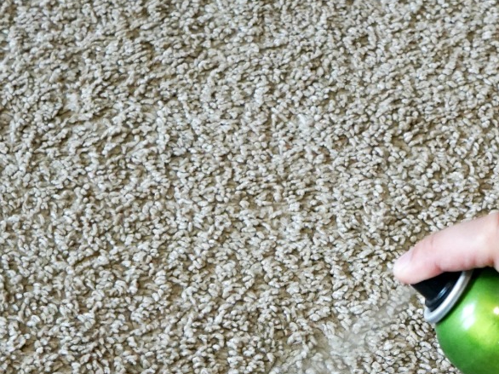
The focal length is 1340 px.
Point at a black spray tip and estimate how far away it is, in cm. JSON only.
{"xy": [437, 288], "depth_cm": 58.1}
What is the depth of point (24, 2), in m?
0.739
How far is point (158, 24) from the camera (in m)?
0.738
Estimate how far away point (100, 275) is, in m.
0.673
